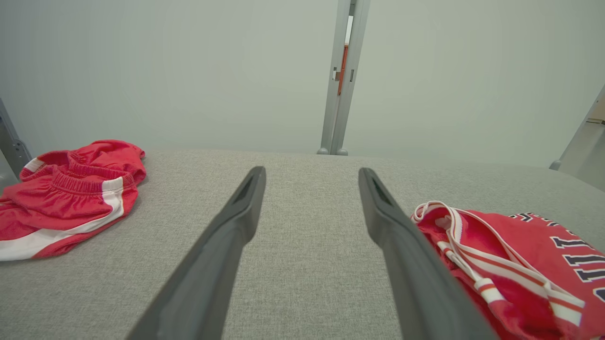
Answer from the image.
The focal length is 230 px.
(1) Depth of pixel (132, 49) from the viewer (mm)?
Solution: about 606 millimetres
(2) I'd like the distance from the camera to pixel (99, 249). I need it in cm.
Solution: about 22.9 centimetres
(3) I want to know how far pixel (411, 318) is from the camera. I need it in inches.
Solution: about 2.2 inches
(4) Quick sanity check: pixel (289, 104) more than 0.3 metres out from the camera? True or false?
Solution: true
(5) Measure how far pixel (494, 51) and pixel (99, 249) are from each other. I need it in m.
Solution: about 1.003 metres
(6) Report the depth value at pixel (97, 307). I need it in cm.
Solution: about 18.1 centimetres
